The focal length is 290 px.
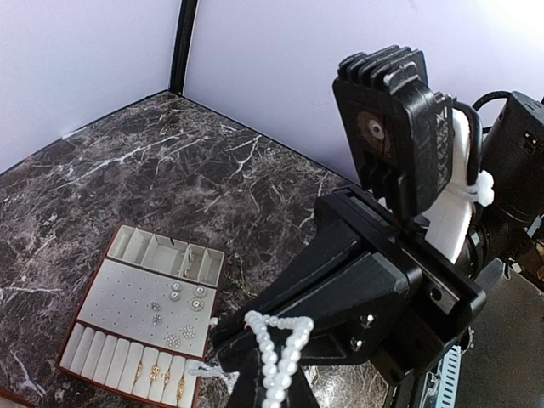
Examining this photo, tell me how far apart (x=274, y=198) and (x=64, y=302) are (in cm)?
37.5

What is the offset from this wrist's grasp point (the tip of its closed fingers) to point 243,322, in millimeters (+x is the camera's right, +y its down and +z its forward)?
(-11, -6, 21)

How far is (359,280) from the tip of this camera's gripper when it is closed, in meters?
0.05

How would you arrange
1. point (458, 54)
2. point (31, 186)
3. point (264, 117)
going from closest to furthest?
1. point (31, 186)
2. point (458, 54)
3. point (264, 117)

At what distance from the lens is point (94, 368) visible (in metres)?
0.23

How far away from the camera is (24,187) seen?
1.236 ft

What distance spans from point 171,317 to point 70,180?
0.30 metres

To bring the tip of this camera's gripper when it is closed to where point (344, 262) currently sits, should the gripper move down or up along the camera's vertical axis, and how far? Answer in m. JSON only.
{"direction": "up", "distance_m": 0.029}

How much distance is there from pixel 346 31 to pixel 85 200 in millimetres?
577

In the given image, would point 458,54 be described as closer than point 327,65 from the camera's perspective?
Yes

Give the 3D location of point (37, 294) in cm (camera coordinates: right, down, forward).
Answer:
(-28.6, 11.2, 27.8)

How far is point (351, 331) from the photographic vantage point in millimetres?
123

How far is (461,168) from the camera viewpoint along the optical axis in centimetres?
8.5

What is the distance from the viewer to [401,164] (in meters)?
0.08

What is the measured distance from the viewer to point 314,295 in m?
0.11

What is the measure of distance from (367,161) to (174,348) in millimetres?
276

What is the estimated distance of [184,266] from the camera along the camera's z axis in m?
0.36

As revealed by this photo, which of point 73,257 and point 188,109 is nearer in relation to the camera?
point 73,257

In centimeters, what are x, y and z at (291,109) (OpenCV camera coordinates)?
(6.5, -22.8, 66.8)

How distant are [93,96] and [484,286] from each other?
0.94 m

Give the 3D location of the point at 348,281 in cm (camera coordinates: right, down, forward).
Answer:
(3.3, 3.0, 11.0)

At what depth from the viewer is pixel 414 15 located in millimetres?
424

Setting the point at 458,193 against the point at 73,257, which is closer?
the point at 458,193

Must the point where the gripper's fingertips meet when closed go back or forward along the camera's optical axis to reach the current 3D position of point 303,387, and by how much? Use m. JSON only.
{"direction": "back", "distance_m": 0.027}

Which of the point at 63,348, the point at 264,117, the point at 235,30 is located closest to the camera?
the point at 63,348

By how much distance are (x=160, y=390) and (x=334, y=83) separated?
0.982ft

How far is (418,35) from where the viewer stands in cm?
44.3
